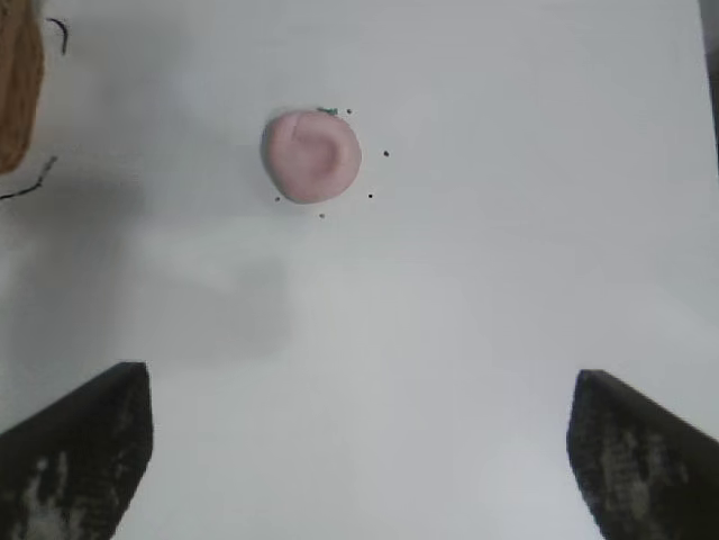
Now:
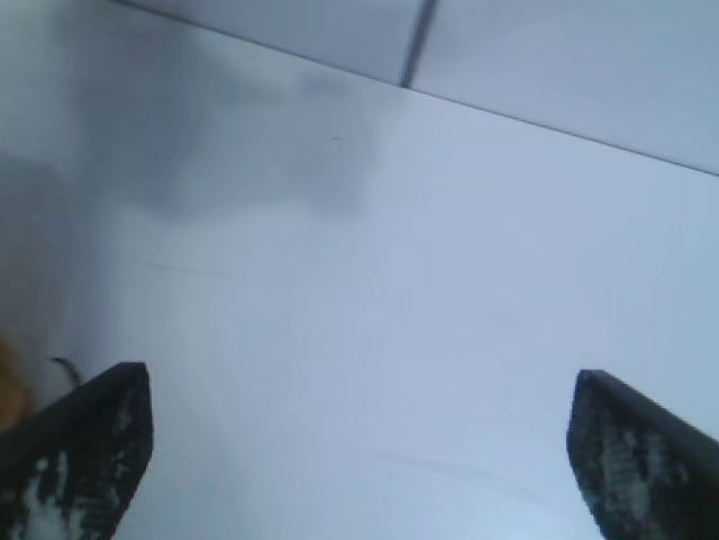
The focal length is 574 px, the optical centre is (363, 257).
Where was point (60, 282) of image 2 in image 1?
out of view
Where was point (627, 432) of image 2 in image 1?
on the gripper
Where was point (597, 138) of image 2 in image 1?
out of view
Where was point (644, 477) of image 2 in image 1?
on the gripper
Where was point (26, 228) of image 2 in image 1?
out of view
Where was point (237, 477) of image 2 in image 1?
[254, 62]
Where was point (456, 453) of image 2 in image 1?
[422, 32]
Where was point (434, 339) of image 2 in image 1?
out of view
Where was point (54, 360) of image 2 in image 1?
out of view
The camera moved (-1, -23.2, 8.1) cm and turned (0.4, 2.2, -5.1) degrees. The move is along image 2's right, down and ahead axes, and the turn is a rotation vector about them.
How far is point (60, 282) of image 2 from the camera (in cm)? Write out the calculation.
In image 1: out of view, so can't triangulate
Depth ≈ 28.9 cm
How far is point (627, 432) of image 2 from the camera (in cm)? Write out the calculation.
In image 1: it moves with the camera, so can't triangulate
Depth ≈ 10.0 cm
